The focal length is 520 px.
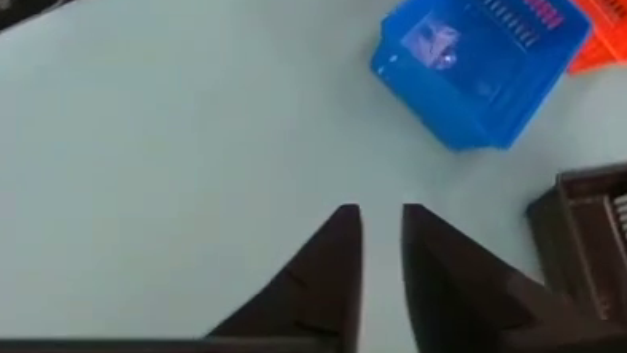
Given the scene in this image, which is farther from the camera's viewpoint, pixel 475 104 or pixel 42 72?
pixel 475 104

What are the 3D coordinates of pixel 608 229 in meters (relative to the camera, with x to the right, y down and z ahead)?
(0.235, 0.043, 0.402)

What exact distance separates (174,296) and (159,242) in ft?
0.102

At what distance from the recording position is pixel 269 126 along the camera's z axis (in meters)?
0.339

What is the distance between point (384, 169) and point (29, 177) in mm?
213

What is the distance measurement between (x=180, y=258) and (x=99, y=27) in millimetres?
149

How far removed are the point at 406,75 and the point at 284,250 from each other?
0.143 m

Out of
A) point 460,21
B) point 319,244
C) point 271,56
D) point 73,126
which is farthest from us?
point 460,21

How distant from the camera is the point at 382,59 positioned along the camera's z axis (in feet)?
1.164

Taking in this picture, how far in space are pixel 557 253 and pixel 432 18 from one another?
0.200 metres

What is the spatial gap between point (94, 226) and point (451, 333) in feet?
0.839

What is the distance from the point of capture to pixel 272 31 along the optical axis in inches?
14.11

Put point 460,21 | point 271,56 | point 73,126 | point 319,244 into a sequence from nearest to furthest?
point 319,244
point 73,126
point 271,56
point 460,21

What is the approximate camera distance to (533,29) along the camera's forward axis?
15.93 inches

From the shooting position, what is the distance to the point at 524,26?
40.8 cm

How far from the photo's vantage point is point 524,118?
13.11 inches

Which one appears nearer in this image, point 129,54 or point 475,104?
point 129,54

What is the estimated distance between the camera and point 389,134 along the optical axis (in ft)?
1.201

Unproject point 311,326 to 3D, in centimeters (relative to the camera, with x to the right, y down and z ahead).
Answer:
(0.0, 1.7, 6.2)

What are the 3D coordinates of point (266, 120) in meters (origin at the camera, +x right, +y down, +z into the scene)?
(-0.030, -0.037, 0.340)

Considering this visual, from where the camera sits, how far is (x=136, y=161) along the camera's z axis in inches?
12.10

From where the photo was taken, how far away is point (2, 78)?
0.969 ft

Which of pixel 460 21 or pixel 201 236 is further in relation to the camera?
pixel 460 21
